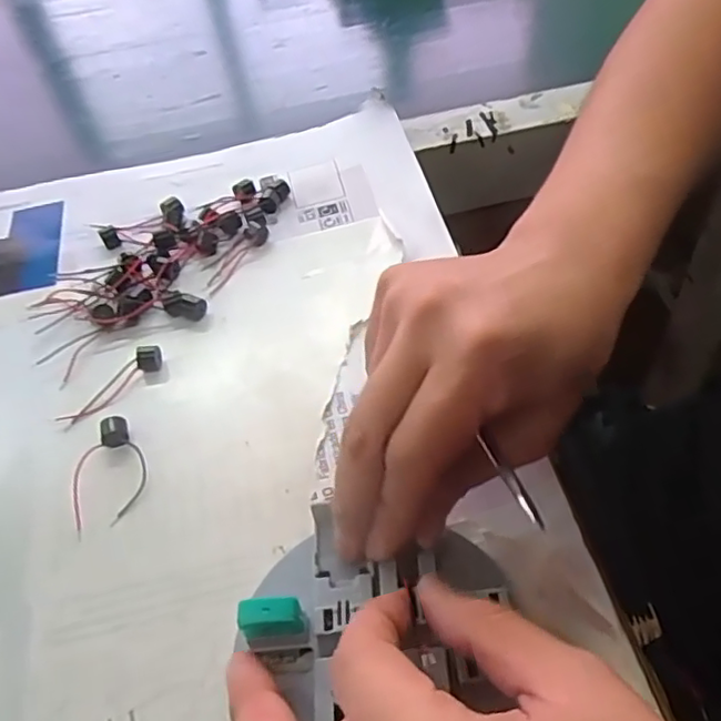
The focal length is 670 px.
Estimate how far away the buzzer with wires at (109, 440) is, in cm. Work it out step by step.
Endpoints: (130, 438), (77, 534)
Physical span ~ 4.8 cm
Apparent span = sqrt((130 - 77)**2 + (534 - 438)**2) = 110 px
Distance = focal length * physical span / apparent span = 670 * 4.8 / 110 = 29.2 cm
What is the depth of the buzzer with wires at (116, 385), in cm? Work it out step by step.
Endpoints: (69, 425), (160, 347)
Physical span ~ 5.8 cm
Apparent span = sqrt((160 - 69)**2 + (425 - 347)**2) = 120 px
Distance = focal length * physical span / apparent span = 670 * 5.8 / 120 = 32.4 cm
